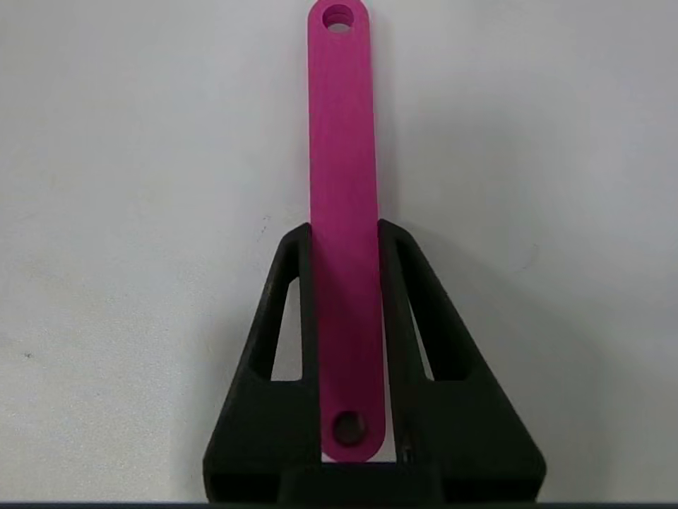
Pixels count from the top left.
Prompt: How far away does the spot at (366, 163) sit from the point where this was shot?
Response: about 12 cm

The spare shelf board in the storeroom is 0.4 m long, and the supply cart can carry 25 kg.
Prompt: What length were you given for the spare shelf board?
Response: The spare shelf board is 0.4 m long.

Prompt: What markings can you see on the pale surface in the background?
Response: It has a few small dark specks and faint marks.

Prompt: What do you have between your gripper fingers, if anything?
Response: A pink bar with holes

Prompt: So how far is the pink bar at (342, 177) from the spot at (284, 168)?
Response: about 2 cm

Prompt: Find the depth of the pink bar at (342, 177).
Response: about 12 cm

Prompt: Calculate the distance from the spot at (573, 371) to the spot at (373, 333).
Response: about 5 cm

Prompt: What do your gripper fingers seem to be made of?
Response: They seem to be made of black plastic.

